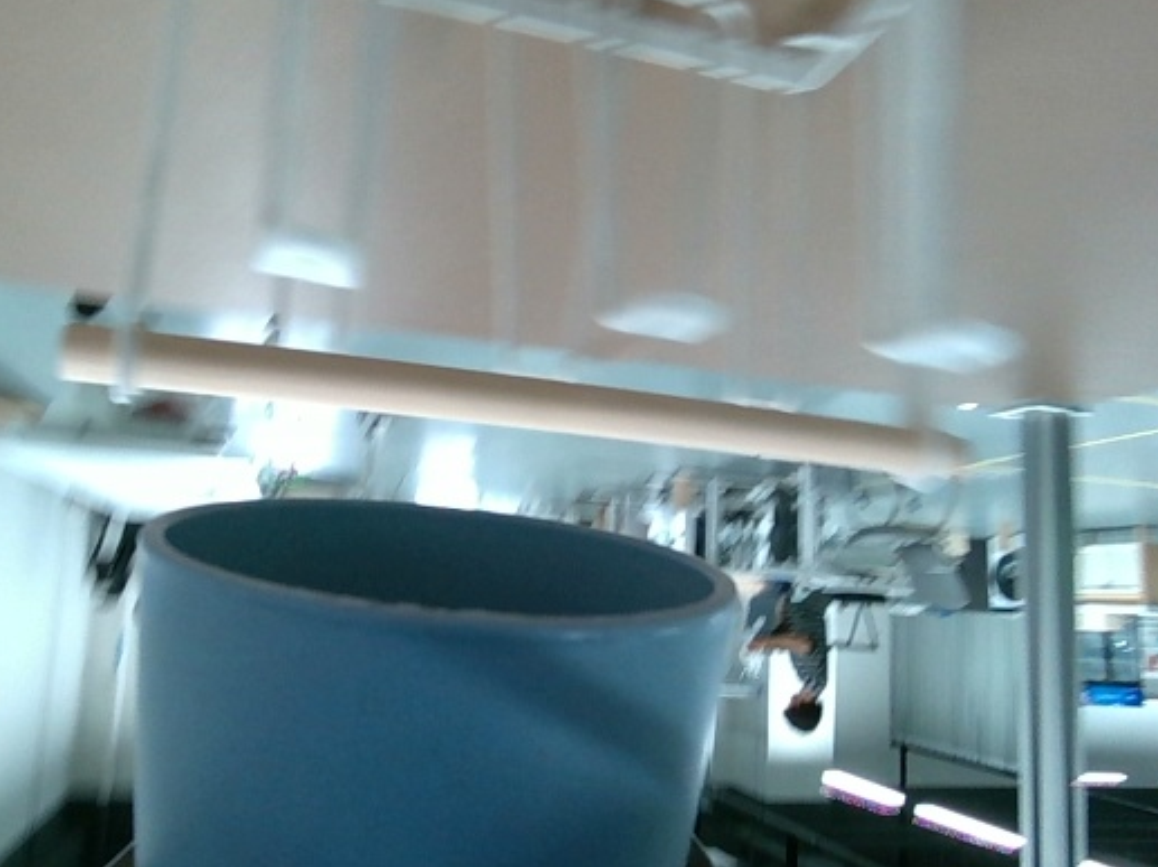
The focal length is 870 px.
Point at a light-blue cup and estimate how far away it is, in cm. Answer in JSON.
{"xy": [426, 722], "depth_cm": 8.0}
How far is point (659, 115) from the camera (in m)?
0.379
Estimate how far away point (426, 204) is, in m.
0.481
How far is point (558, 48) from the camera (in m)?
0.336
